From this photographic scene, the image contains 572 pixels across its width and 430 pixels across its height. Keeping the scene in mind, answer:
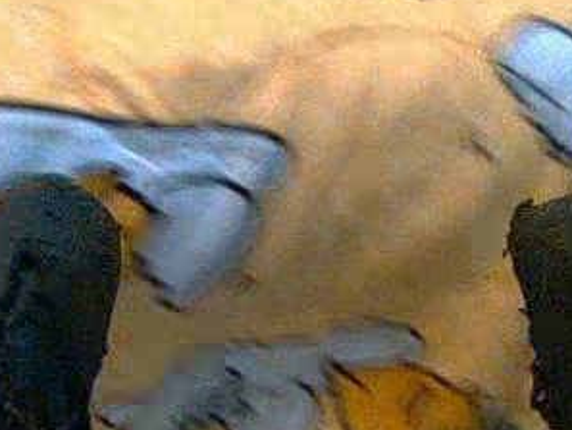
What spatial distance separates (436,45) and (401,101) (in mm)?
56

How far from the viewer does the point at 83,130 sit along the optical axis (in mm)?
451

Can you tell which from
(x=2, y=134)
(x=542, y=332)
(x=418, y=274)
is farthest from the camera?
(x=418, y=274)

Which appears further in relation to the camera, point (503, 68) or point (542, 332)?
point (503, 68)

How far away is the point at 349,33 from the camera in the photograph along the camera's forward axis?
21.20 inches

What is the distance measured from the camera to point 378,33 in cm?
55.1

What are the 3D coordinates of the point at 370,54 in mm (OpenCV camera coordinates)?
(58, -111, 541)

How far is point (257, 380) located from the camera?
2.147 ft

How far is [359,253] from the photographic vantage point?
58.8 cm

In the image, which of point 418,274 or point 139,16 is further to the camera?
point 418,274

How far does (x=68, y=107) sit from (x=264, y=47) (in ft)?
0.438

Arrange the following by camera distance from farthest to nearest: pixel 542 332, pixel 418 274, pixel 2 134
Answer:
pixel 418 274 > pixel 2 134 > pixel 542 332

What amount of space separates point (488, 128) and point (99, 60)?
295 millimetres

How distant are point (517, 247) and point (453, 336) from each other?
0.583m

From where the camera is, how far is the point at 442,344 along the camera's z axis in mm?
669

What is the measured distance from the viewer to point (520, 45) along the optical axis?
0.604 meters

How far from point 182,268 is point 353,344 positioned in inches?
7.59

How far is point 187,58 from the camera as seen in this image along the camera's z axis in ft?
1.562

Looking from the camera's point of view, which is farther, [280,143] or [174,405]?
[174,405]

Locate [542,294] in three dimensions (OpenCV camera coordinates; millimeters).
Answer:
(31, 9, 98)

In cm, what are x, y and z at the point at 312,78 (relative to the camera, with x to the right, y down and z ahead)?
(1.7, -9.1, 51.5)

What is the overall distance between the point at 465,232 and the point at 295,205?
0.518 ft

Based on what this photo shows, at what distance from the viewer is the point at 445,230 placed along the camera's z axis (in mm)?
606
